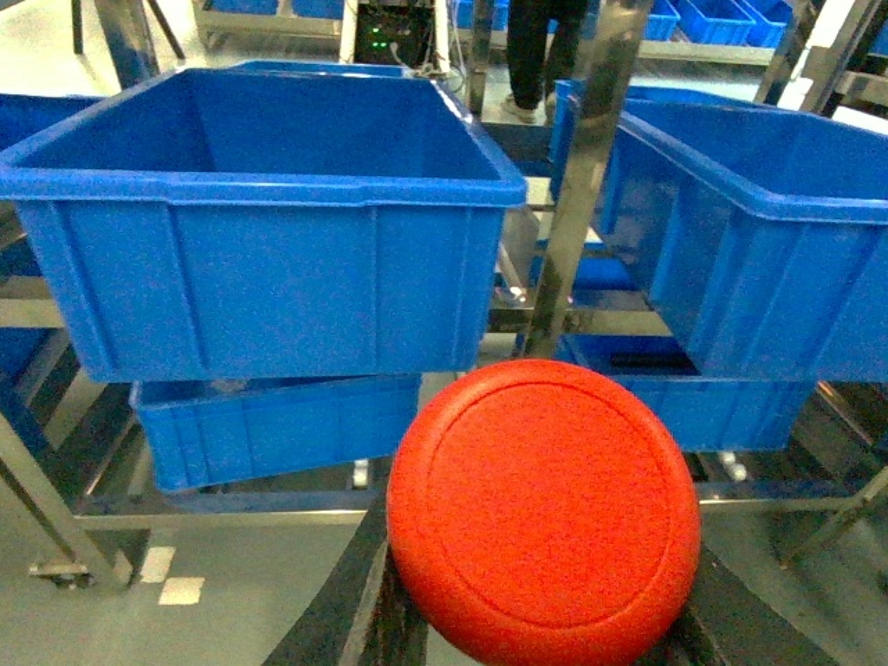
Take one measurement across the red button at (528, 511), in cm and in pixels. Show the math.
Real size ≈ 3.8 cm
Edge pixels: (386, 511), (698, 511)
Size in the image = 698 - 386 = 312 px
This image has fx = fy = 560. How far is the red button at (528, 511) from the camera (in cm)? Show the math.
Distance from the camera = focal length * real size / size in the image = 560 * 3.8 / 312 = 6.8 cm
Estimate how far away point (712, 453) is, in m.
1.066
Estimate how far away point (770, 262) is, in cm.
43.2
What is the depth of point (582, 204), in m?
0.524
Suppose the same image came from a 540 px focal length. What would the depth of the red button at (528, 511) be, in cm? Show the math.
Distance from the camera = focal length * real size / size in the image = 540 * 3.8 / 312 = 6.6 cm
